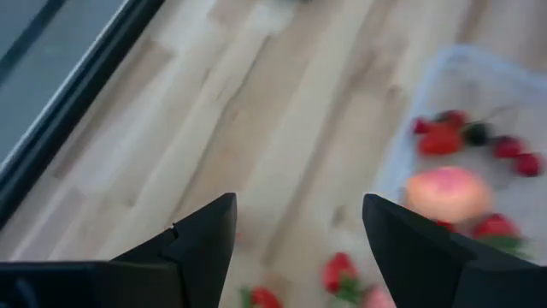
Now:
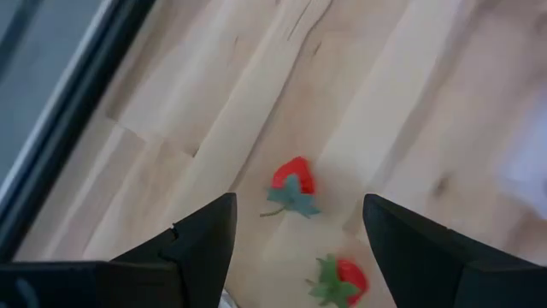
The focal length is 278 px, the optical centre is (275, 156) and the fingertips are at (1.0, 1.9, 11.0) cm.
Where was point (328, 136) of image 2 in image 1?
[245, 183]
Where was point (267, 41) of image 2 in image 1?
[195, 110]
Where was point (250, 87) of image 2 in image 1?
[181, 147]
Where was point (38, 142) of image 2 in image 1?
out of view
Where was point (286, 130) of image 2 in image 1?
[210, 181]
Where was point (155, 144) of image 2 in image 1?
[97, 197]
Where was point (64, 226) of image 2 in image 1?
out of view
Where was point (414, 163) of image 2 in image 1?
[316, 200]
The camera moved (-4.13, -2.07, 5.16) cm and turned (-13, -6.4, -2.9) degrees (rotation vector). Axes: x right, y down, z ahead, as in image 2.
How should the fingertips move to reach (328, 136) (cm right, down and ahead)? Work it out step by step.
Same point in image 1: (245, 183)
Lens distortion: small
With the camera's turn undone = (245, 183) rotated by (13, 6.4, 2.9) degrees = (277, 119)
Shift in x = 277 - 328 = -51 px
Pixels from centre = 277 - 275 = 2 px
Depth = (focal length × move right - pixels from centre × move ahead) / shift = (278 × (-4.13) - 2 × 5.16) / (-51) = (-1148.14 - 10.32) / (-51) = -1158.46 / (-51) = 22.7 cm
Right of the camera = (x - centre x) × depth / focal length = (328 - 275) × 22.7 / 278 = 4.3 cm
Down from the camera = (y - centre y) × depth / focal length = (136 - 156) × 22.7 / 278 = -1.6 cm
From the fingertips = (right, down, depth) - fingertips = (4.3, -1.6, 22.7) - (1.0, 1.9, 11.0) = (3.3, -3.5, 11.7) cm
If I closed now, would that point be between the fingertips? no
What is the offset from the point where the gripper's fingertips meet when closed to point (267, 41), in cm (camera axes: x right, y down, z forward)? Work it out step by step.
Same point in image 1: (195, 110)
Lens distortion: small
With the camera's turn undone = (195, 110) rotated by (13, 6.4, 2.9) degrees = (228, 40)
Shift in x = 228 - 267 = -39 px
Pixels from centre = 228 - 275 = -47 px
Depth = (focal length × move right - pixels from centre × move ahead) / shift = (278 × (-4.13) - (-47) × 5.16) / (-39) = (-1148.14 - (-242.52)) / (-39) = -905.62 / (-39) = 23.2 cm
Right of the camera = (x - centre x) × depth / focal length = (267 - 275) × 23.2 / 278 = -0.7 cm
Down from the camera = (y - centre y) × depth / focal length = (41 - 156) × 23.2 / 278 = -9.6 cm
From the fingertips = (right, down, depth) - fingertips = (-0.7, -9.6, 23.2) - (1.0, 1.9, 11.0) = (-1.7, -11.5, 12.2) cm
If I closed now, would that point be between the fingertips? no
